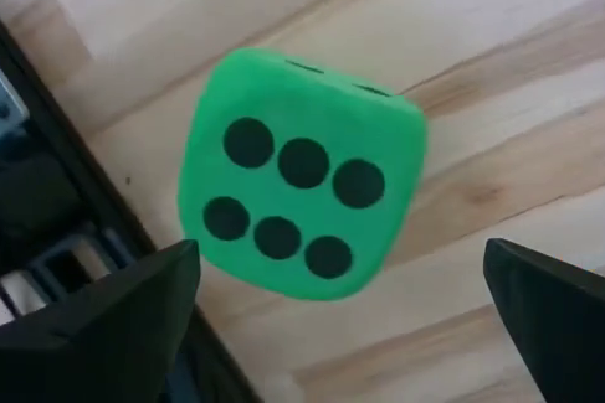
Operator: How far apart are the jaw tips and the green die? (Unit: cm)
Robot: 3.7 centimetres
